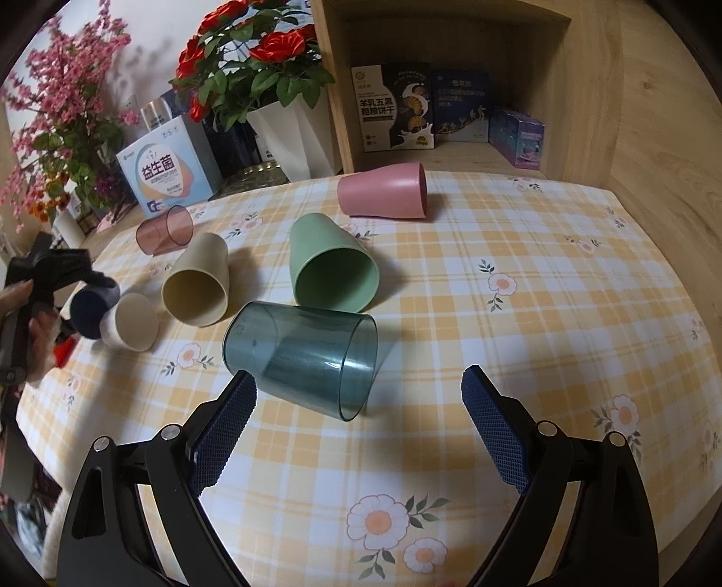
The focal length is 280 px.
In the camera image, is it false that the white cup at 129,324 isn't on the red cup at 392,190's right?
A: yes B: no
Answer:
B
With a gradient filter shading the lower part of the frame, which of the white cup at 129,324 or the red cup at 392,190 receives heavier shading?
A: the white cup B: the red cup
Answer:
A
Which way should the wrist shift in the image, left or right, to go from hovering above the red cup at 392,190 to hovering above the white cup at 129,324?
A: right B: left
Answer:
B
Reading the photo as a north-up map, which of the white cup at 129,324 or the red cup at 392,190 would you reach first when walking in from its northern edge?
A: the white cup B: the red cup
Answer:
B
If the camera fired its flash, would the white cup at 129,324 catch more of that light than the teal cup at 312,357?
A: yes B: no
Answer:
B
